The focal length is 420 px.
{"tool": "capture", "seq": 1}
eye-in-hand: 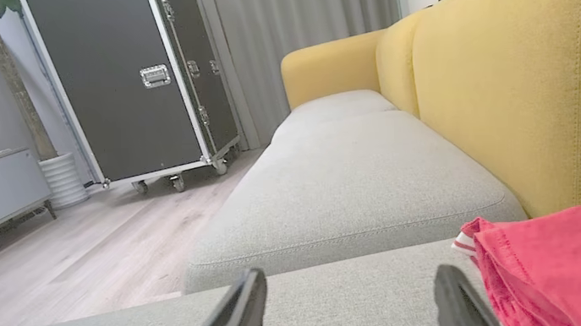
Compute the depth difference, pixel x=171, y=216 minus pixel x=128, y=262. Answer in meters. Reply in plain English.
0.54 metres more distance.
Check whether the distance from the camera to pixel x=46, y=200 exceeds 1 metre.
yes
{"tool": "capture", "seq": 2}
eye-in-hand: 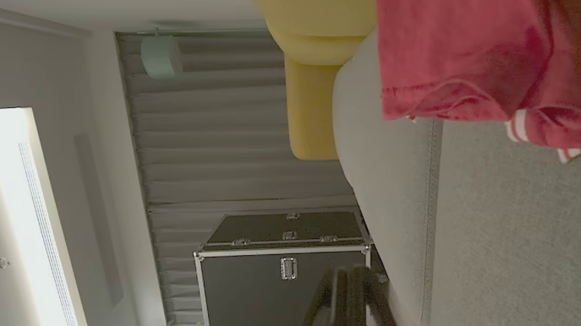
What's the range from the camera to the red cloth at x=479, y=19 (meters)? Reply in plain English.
Around 0.16 metres.
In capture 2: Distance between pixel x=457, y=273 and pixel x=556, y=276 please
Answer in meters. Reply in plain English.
I'd say 0.13 metres.
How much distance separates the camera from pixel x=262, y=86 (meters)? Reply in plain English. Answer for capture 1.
3.77 metres.
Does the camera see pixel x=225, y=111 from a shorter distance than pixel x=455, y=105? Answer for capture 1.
no
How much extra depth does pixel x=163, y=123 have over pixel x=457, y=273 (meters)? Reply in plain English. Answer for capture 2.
That's about 3.58 metres.
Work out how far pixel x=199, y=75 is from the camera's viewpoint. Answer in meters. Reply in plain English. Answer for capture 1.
Roughly 2.98 metres.
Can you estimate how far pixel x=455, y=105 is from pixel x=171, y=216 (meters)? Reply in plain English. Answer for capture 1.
Close to 1.70 metres.
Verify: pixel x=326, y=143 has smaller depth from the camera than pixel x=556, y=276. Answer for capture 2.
no
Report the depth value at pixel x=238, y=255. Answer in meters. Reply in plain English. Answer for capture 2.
2.76 metres or so.
